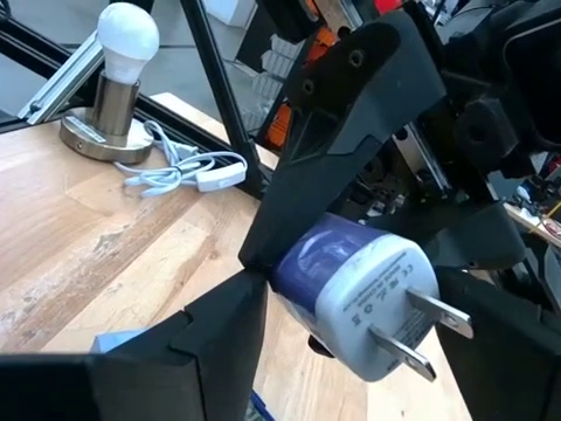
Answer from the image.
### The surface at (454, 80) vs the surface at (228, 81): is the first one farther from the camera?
no

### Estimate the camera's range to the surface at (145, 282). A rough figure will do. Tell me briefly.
Depth: 32 centimeters.

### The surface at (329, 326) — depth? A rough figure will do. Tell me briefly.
Roughly 8 centimeters.

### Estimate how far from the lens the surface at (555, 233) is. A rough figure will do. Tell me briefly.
Somewhere near 207 centimeters.

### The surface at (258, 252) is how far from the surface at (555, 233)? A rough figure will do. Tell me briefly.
My estimate is 256 centimeters.

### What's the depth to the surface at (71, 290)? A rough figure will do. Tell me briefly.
Approximately 28 centimeters.

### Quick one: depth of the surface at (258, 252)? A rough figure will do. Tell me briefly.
It's roughly 10 centimeters from the lens.

